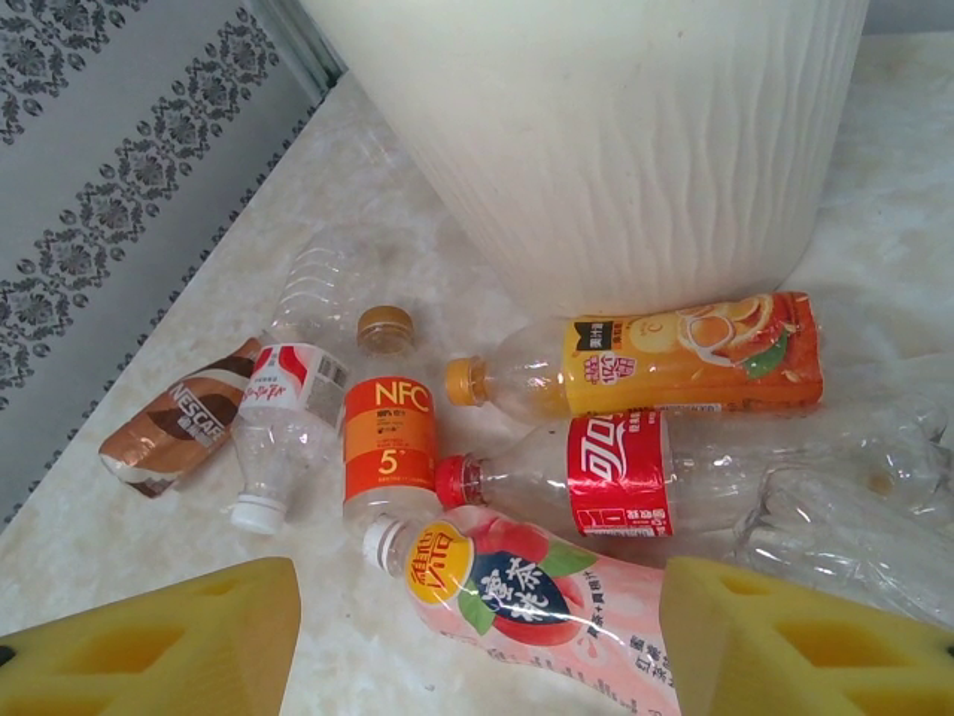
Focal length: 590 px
Q1. If the orange juice bottle at [671, 358] were removed, would the number of items to the left of the gripper, from the camera's view, go down?
A1. No.

Q2. Pulling a blind down over this picture from the top, which disappears first: the red-labelled bottle at [619, 478] or the pink-labelled bottle at [522, 589]?
A2. The red-labelled bottle.

Q3. If the image is revealed gradually from the bottom up, which of the red-labelled bottle at [619, 478] or the orange juice bottle at [671, 358] appears first?
A3. The red-labelled bottle.

Q4. From the point of view of a person staring straight into this camera, is the orange juice bottle at [671, 358] toward their right or left?
A4. Left.

